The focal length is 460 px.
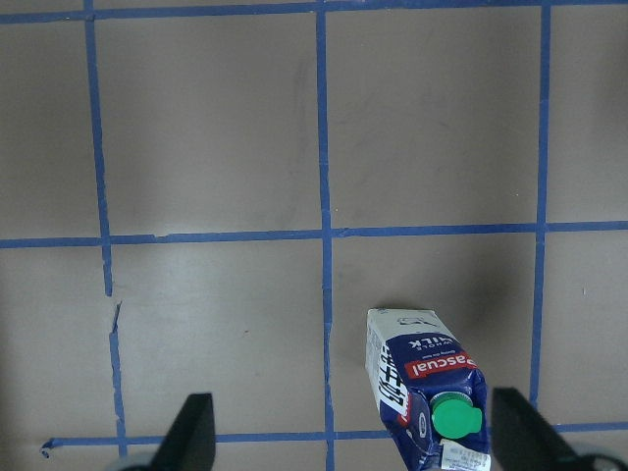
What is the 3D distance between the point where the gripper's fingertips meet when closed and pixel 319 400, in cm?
39.4

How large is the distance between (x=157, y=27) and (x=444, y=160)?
1.095ft

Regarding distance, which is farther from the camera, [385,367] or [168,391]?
[168,391]

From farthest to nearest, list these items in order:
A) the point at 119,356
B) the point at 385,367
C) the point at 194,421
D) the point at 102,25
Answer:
the point at 119,356
the point at 102,25
the point at 385,367
the point at 194,421

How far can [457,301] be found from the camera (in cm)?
51.6

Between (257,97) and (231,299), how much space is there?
22.4 centimetres

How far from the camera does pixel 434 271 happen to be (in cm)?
51.1

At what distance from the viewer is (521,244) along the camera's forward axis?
50.7cm

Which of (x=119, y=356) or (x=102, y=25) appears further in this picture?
(x=119, y=356)

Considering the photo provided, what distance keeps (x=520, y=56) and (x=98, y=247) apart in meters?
0.501

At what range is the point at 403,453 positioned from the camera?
35.6cm

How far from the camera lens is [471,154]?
49.4 centimetres

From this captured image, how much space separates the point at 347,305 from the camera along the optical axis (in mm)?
516

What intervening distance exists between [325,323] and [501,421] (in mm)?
386

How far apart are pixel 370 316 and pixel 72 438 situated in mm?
379

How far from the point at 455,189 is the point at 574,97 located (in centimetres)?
15.8

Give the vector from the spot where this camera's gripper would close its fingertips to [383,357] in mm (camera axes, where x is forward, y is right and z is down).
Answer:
(251, 49, 52)

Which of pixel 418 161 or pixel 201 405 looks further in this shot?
pixel 418 161

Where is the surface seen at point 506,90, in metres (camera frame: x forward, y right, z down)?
(0.486, 0.203, -0.154)

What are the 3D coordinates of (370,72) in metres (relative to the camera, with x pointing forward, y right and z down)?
(0.483, 0.057, -0.173)

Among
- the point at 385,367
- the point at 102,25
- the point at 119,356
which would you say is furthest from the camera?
the point at 119,356

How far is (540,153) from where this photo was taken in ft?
1.622

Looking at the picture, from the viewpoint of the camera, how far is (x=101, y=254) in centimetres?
50.7

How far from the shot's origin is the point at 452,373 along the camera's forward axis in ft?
1.139

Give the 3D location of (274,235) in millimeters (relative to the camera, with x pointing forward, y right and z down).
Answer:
(505, -46, 1)

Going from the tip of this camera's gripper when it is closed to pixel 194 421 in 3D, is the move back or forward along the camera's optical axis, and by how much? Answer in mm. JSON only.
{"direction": "back", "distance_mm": 35}

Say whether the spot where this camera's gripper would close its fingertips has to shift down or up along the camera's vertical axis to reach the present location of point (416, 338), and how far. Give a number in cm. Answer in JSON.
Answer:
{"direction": "down", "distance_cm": 3.2}
